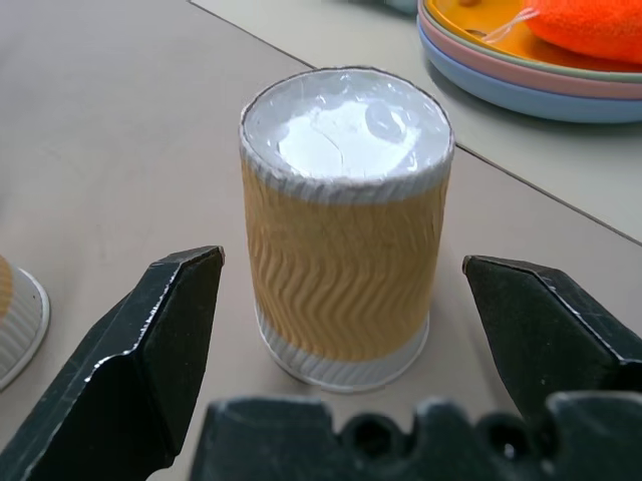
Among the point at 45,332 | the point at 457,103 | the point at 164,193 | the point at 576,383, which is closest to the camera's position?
the point at 576,383

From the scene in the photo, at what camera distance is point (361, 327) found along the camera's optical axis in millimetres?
114

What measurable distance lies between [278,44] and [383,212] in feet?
0.969

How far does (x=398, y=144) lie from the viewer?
10.0 cm

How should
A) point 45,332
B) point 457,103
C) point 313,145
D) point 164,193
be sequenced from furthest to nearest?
point 457,103, point 164,193, point 45,332, point 313,145

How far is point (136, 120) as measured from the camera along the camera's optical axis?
10.15 inches

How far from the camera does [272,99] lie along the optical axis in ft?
0.362

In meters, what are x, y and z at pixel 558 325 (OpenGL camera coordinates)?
(0.043, -0.015, -0.068)

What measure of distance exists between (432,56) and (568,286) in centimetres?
24.7

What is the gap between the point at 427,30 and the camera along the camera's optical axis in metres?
0.269

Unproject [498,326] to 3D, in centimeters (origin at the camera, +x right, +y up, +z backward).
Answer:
(4.2, -2.0, -9.0)

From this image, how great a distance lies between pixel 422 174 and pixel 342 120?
28 millimetres

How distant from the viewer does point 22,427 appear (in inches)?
1.98

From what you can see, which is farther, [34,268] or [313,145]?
[34,268]

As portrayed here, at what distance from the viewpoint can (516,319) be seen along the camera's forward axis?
81mm

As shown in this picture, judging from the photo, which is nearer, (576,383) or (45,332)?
(576,383)

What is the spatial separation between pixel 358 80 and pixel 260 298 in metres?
0.073

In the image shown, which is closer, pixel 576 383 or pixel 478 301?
pixel 576 383

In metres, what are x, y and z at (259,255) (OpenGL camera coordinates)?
(-0.016, -0.005, -0.114)

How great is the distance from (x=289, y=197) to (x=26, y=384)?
124 millimetres

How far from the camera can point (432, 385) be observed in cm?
13.1

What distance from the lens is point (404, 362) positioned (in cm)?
13.3

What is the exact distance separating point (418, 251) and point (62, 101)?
283 mm
